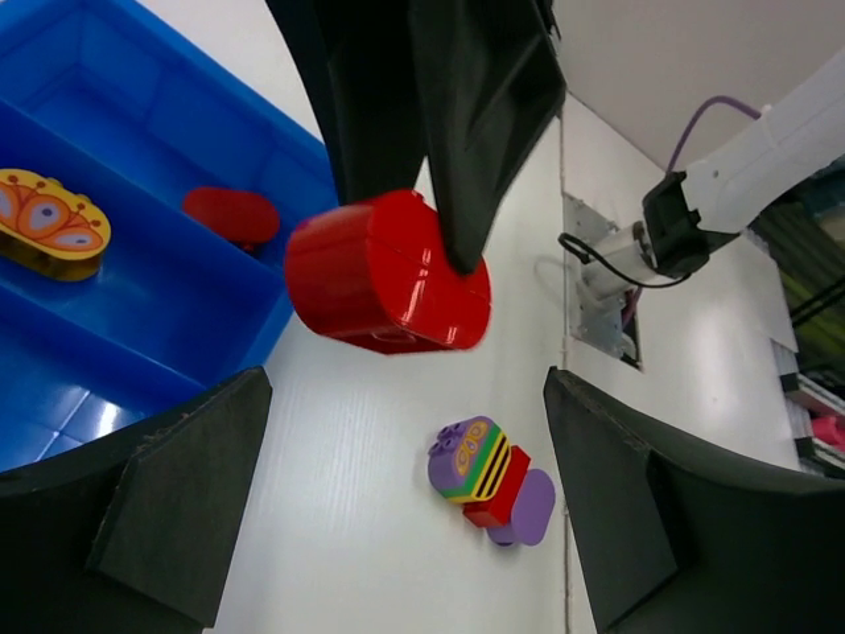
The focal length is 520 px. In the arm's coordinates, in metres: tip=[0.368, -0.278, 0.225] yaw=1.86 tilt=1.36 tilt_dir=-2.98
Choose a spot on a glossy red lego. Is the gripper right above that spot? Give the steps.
Glossy red lego: at (374, 284)
Spot straight below the gripper: (229, 481)
Error right in the image ≈ -0.021 m (as if seen from straight overhead; perspective puts the point's pixel right of the landing spot)
Error up in the image ≈ 0.016 m
Image right, in the arm's axes = (cos(yaw), sin(yaw)) = (cos(1.86), sin(1.86)) = (-0.285, 0.958)
Image up, in the arm's axes = (-sin(yaw), cos(yaw)) = (-0.958, -0.285)
Move = error right × image right + error up × image up = -0.021 × (-0.285, 0.958) + 0.016 × (-0.958, -0.285) = (-0.009, -0.025) m
Goal = tip + move = (0.368, -0.278) + (-0.009, -0.025) = (0.359, -0.303) m
Length of the move = √((-0.009)² + (-0.025)²) = 0.027 m
Lined up (within 0.02 m)? 0.027 ≥ 0.02, so no
